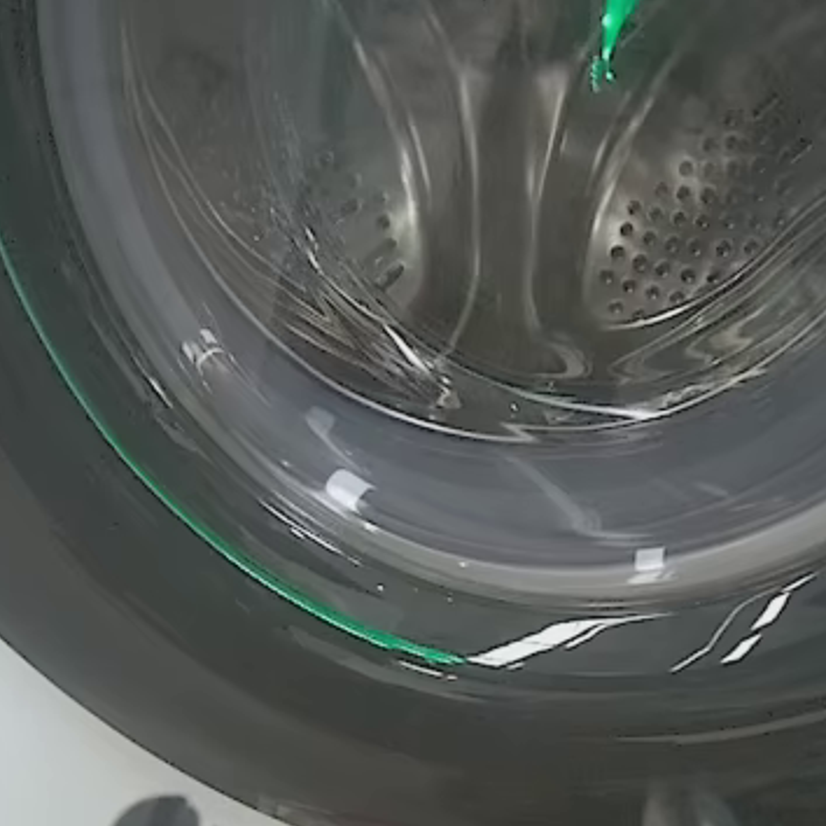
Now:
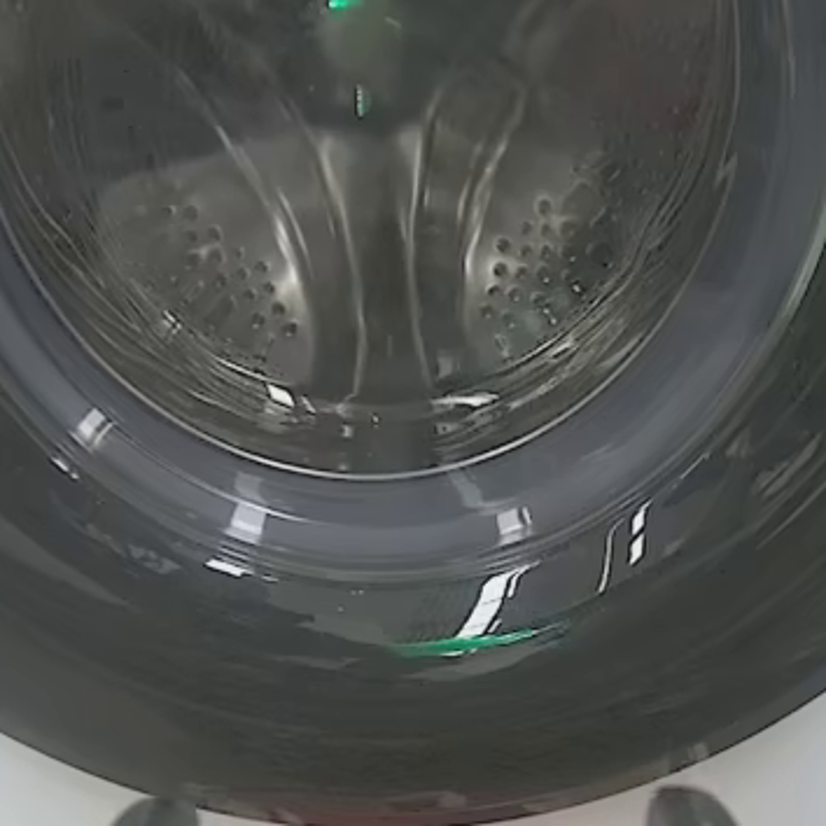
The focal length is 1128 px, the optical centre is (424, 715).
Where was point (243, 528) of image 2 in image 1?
[357, 481]
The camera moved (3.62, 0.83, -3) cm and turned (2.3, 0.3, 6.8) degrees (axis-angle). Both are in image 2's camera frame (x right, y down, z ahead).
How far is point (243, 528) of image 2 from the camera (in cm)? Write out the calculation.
Same point in image 1: (357, 481)
Lens distortion: small
Without the rotation = (357, 481) rotated by (-2.3, -0.3, -6.8) degrees = (327, 538)
Disparity in x = 327 - 243 = 84 px
Pixels from centre = 327 - 424 = -97 px
Depth = (focal length × move right - pixels from centre × move ahead) / disparity = (1128 × 3.62 - (-97) × (-3)) / 84 = (4083.36 - 291) / 84 = 3792.36 / 84 = 45.1 cm
